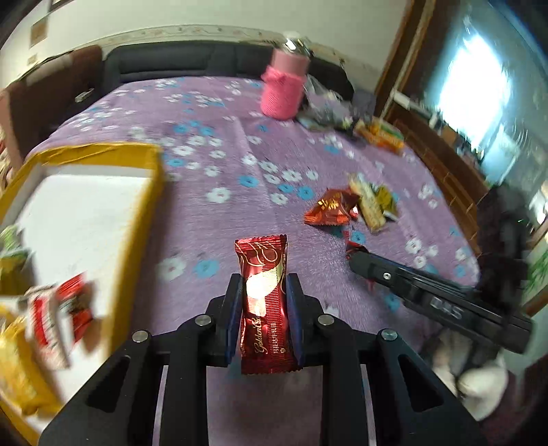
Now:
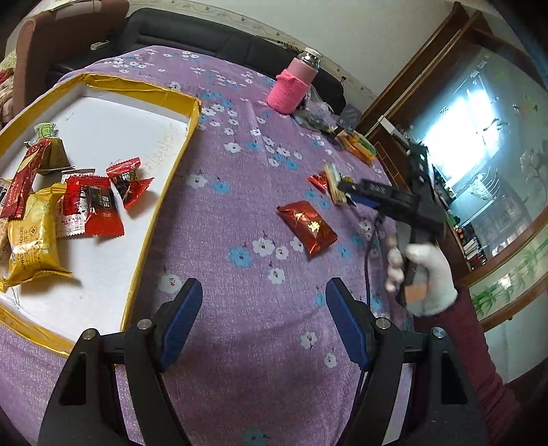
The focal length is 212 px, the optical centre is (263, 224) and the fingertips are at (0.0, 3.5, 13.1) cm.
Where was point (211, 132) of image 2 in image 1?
[188, 180]
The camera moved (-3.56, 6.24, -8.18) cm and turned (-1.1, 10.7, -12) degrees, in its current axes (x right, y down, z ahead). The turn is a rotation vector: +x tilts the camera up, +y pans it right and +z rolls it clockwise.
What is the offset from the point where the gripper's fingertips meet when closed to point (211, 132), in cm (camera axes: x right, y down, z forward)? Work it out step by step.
Match in image 1: (188, 180)
Lens distortion: small
Without the rotation = (188, 180) rotated by (1.1, -10.7, 12) degrees = (152, 151)
Parallax in x = 152 - 211 = -59 px
Pixels from centre = 152 - 263 = -111 px
Depth = (focal length * move right - pixels from centre * move ahead) / parallax = (212 * (-3.56) - (-111) * (-8.18)) / (-59) = (-754.72 - 907.98) / (-59) = -1662.7 / (-59) = 28.2 cm
Right of the camera: about -7.6 cm
Down from the camera: about -13.5 cm
Offset = (right, down, depth) - fingertips = (-7.6, -13.5, 28.2) - (0.0, 3.5, 13.1) = (-7.6, -17.0, 15.1) cm
Would the fingertips close on that exact spot? no
